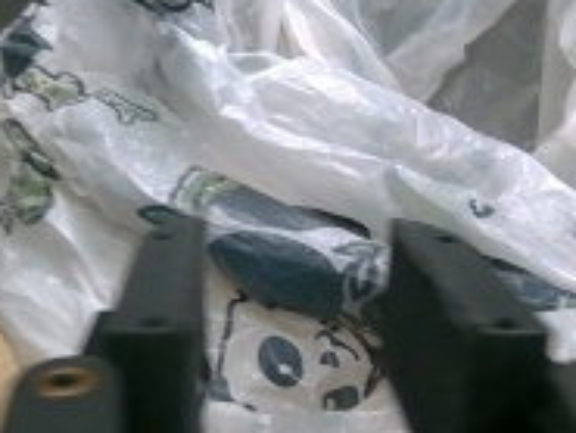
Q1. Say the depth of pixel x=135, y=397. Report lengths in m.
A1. 0.074 m

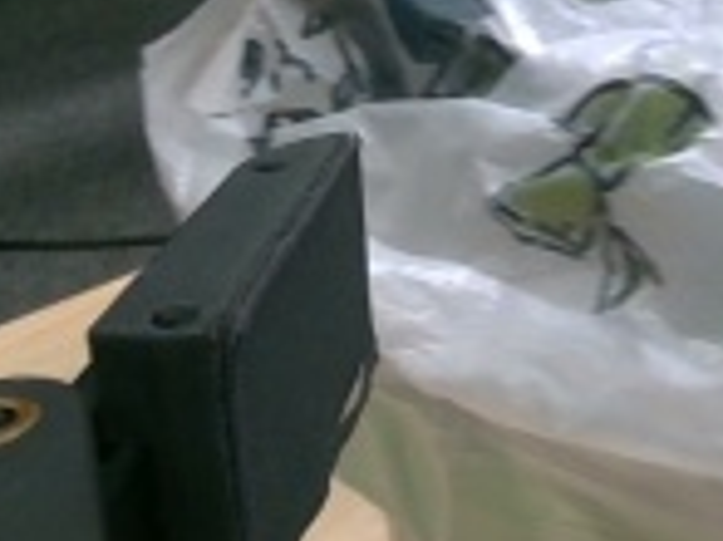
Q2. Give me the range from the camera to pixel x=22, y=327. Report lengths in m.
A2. 0.479 m

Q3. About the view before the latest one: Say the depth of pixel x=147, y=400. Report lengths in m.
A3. 0.074 m

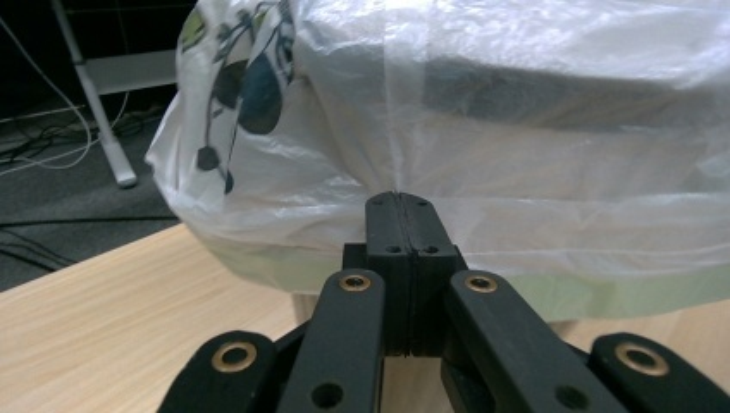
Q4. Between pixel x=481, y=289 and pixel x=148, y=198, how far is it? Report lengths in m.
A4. 1.631 m

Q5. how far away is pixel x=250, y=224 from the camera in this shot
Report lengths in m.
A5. 0.119 m

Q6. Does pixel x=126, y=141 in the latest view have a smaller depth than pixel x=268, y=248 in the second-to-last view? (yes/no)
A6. No

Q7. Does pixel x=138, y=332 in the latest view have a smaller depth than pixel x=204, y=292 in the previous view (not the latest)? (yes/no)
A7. No

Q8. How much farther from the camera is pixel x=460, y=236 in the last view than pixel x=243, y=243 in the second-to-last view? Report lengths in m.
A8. 0.040 m

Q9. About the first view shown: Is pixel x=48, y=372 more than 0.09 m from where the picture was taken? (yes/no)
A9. No

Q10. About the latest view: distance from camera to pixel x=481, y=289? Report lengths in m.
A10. 0.071 m

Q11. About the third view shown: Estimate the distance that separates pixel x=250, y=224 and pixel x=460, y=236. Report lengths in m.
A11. 0.067 m

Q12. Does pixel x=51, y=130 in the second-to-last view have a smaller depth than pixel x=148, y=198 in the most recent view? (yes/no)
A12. No

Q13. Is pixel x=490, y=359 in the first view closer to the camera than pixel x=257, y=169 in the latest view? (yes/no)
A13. Yes

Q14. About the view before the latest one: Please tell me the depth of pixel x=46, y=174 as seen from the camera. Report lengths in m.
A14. 1.648 m

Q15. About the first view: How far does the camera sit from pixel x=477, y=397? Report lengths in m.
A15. 0.075 m

